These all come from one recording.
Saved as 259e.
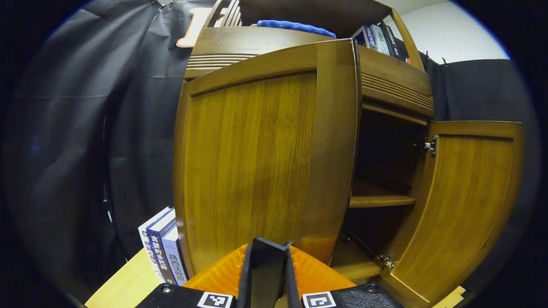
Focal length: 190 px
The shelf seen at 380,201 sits 338 mm from the camera.
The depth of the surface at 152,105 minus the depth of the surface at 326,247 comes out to 419 mm.
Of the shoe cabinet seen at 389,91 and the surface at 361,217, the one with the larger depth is the surface at 361,217.
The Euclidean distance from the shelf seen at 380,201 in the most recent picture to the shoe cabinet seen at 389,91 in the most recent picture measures 260 mm.
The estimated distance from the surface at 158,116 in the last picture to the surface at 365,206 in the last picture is 724 mm.
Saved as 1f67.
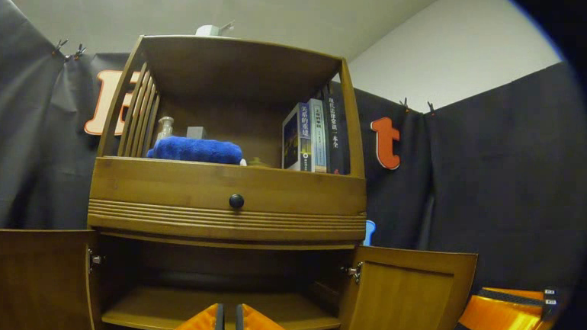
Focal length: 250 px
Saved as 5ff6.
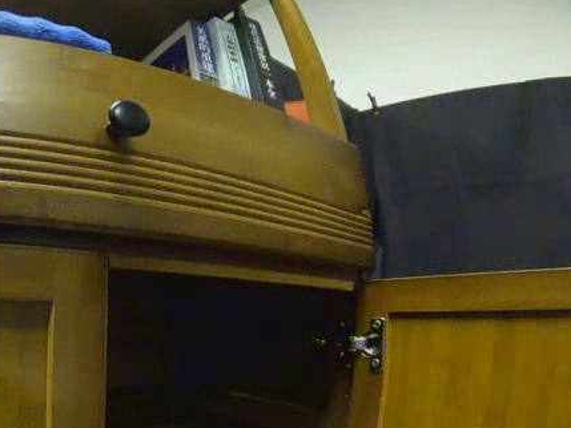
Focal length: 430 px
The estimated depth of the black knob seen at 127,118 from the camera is 221 mm.
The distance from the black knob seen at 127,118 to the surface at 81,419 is 189 mm.
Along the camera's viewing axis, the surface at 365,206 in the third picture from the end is 329 mm out.
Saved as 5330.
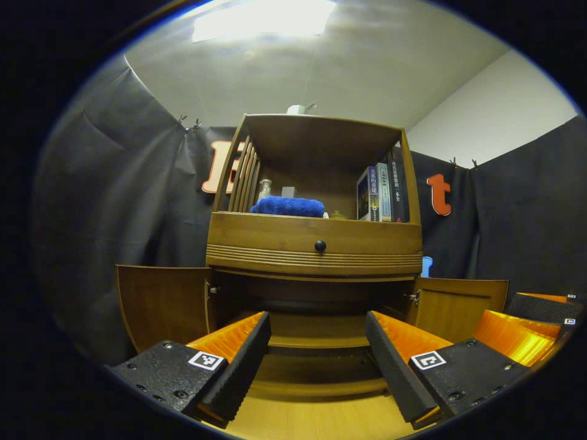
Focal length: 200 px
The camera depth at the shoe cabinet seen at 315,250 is 423 mm.
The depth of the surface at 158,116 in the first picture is 570 mm.
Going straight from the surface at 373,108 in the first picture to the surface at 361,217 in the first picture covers 478 mm.
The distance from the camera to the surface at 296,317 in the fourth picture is 625 mm.
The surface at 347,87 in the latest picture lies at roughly 1271 mm from the camera.
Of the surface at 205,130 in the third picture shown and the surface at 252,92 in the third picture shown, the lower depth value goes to the surface at 205,130 in the third picture shown.
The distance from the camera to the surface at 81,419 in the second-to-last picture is 176 mm.
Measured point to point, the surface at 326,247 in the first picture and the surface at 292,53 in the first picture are 202 mm apart.
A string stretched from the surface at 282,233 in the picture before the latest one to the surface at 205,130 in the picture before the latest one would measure 95 mm.
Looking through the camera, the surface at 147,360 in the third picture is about 515 mm away.
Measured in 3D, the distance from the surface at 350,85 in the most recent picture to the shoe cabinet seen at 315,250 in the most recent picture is 1663 mm.
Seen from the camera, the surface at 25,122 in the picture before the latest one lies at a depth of 190 mm.
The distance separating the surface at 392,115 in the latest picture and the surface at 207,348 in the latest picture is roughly 2098 mm.
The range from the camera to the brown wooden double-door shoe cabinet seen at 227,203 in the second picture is 393 mm.
